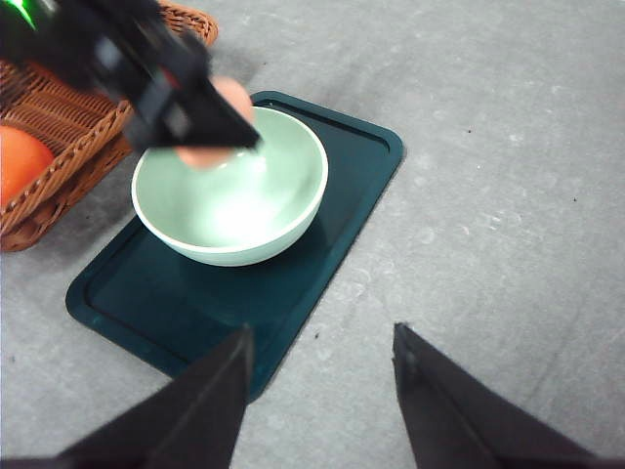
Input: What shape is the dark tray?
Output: Rectangular with rounded corners
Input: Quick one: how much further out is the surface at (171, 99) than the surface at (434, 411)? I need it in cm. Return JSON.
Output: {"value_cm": 13.9}
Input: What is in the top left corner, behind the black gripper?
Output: It is a brown woven basket with an orange object in it.
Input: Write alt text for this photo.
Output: A black robot gripper holds a pale orange object over a light green bowl on a dark tray, beside a woven basket on a grey surface.
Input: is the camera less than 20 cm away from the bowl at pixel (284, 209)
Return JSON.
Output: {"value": false}
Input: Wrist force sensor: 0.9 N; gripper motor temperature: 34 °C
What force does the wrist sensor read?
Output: The wrist force sensor reads 0.9 N.
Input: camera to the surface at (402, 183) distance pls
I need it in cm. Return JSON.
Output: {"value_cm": 37.8}
